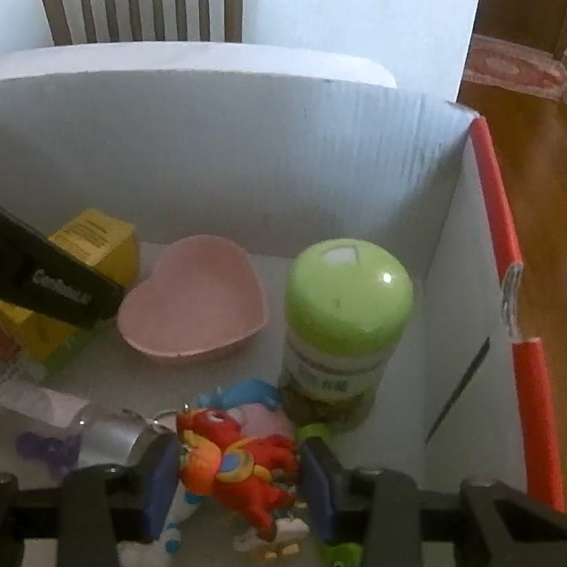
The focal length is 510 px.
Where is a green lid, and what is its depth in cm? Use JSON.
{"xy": [349, 295], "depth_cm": 16.3}
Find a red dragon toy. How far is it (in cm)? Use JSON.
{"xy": [232, 467], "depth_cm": 13.7}
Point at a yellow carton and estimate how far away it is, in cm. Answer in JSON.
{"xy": [102, 242], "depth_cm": 22.7}
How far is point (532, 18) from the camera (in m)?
2.044
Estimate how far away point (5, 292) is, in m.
0.123
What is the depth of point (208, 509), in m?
0.201
